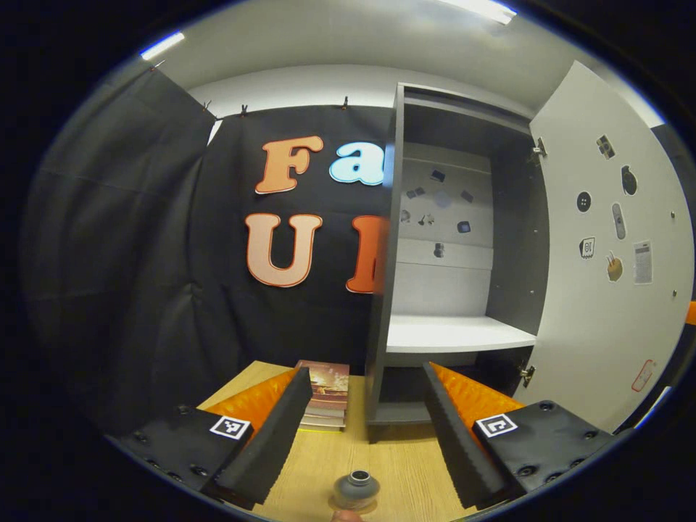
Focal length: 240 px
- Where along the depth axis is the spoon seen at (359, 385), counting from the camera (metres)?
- This image doesn't seem to have a spoon in it.
- Find a cabinet and give the pixel.
- (452, 239)
